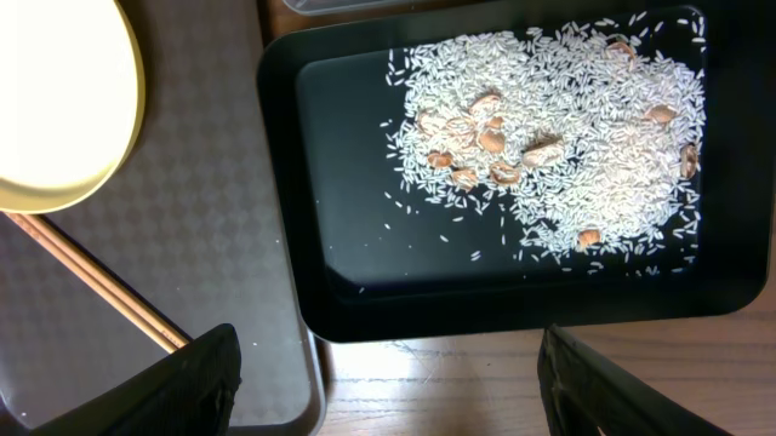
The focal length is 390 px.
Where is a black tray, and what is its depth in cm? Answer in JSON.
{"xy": [432, 294], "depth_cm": 27.8}
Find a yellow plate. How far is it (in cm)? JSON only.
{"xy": [68, 133], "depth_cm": 27.3}
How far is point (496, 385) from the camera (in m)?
0.294
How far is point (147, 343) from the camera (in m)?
0.308
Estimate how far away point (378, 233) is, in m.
0.271
